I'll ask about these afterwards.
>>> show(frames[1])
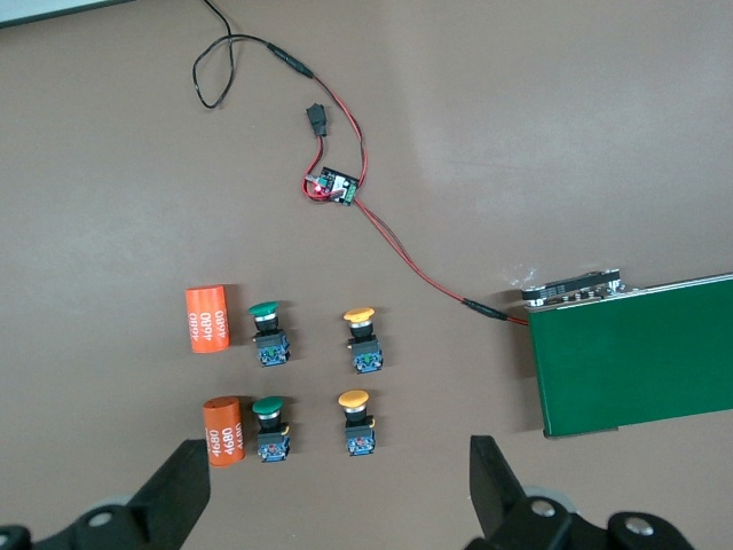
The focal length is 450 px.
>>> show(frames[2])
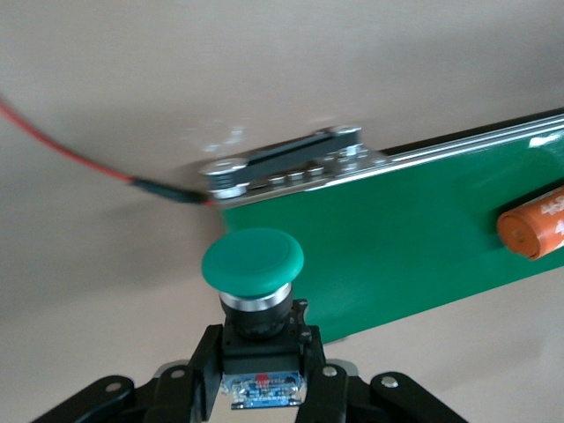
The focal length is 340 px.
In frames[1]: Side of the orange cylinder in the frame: left.
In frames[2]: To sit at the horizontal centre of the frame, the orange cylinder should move left.
